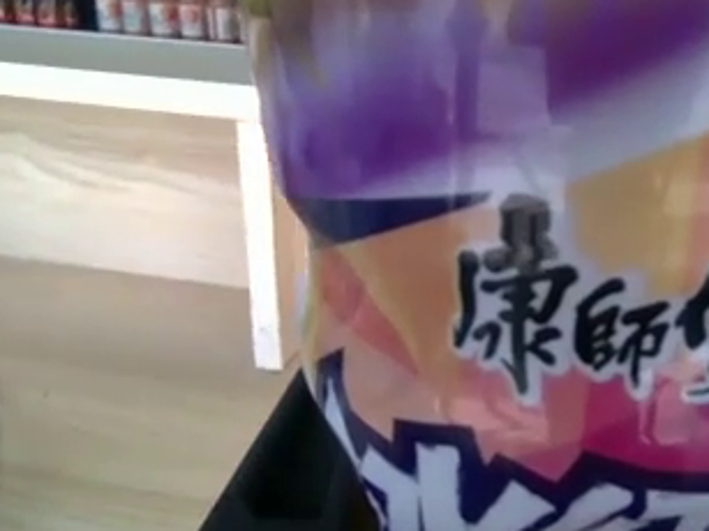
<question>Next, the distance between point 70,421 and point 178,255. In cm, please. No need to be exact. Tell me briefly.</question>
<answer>The estimated distance from point 178,255 to point 70,421 is 16 centimetres.</answer>
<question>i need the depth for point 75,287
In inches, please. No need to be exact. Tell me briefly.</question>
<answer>The estimated depth of point 75,287 from the camera is 22 inches.</answer>
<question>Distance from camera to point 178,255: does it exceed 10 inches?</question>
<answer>yep</answer>
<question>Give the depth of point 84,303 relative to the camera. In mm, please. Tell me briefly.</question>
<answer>In camera coordinates, point 84,303 has a depth of 530 millimetres.</answer>
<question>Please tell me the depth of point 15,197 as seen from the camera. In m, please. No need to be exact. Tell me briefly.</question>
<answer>Point 15,197 has a depth from the camera of 0.58 metres.</answer>
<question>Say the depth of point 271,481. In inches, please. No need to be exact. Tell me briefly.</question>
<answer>The distance from the camera to point 271,481 is 4 inches.</answer>
